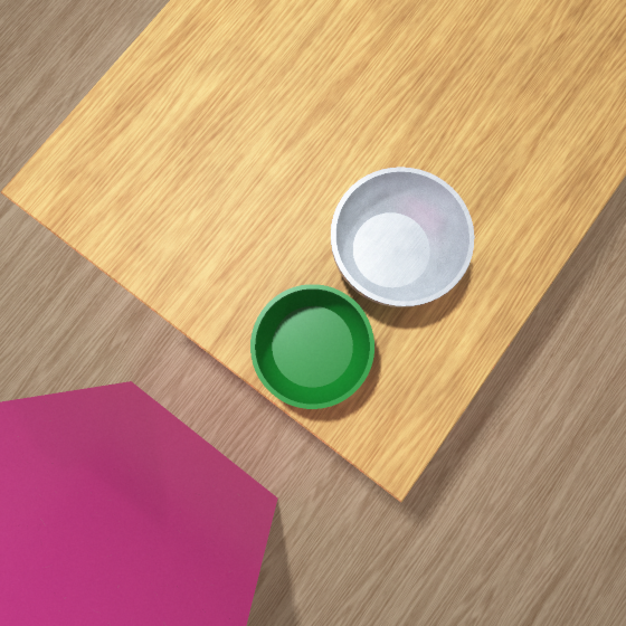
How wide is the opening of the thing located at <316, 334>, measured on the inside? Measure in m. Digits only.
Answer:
0.099
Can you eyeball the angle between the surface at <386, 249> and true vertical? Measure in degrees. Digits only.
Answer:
90
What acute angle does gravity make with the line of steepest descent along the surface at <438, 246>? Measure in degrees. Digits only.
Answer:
44
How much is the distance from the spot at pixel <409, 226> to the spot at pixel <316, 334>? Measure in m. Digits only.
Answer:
0.144
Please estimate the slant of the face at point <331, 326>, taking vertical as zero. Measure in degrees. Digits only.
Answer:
90
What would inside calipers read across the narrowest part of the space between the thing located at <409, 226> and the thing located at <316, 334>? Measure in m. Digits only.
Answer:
0.008
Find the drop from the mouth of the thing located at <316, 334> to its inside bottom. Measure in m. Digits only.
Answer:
0.038
